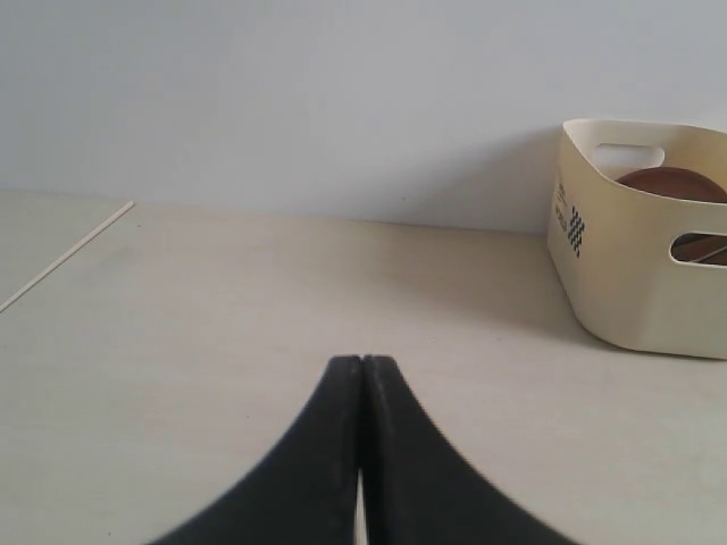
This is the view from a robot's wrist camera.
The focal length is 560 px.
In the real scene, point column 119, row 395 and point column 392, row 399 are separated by 38.2 cm, point to point.
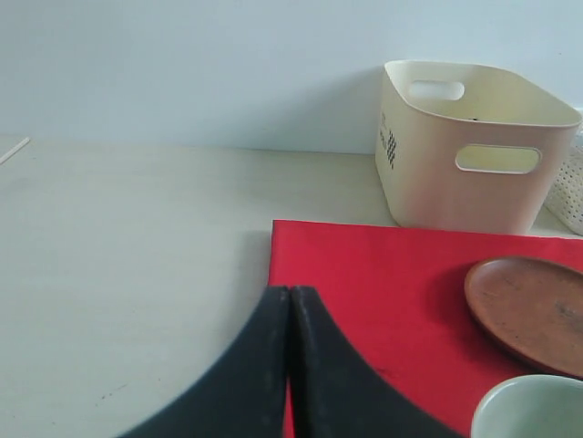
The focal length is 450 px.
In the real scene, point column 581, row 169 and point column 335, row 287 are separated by 34.5 cm, point to point.
